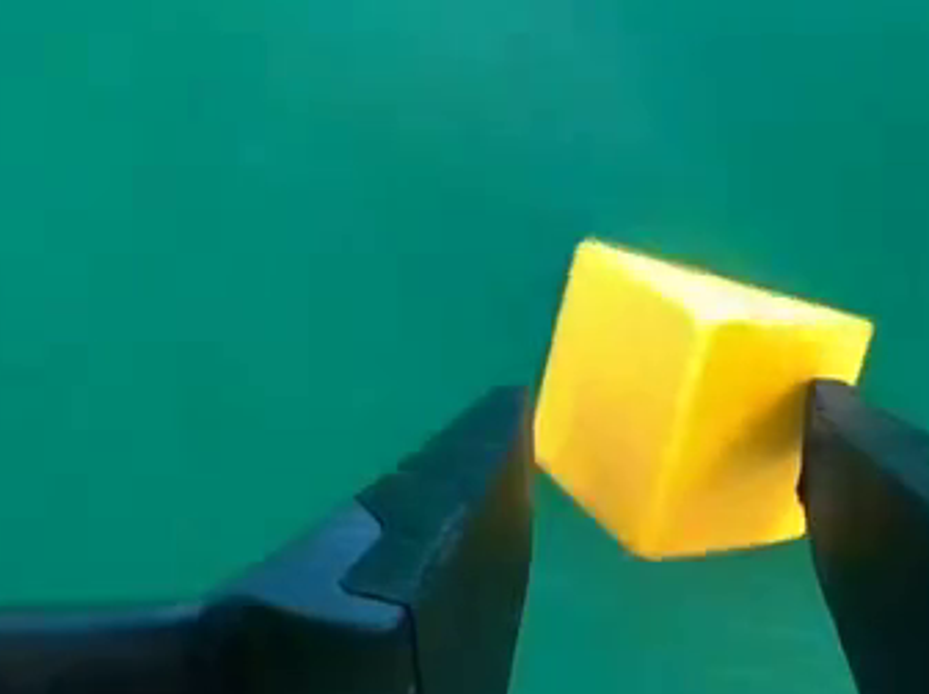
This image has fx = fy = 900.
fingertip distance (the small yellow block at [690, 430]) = 0.8 cm
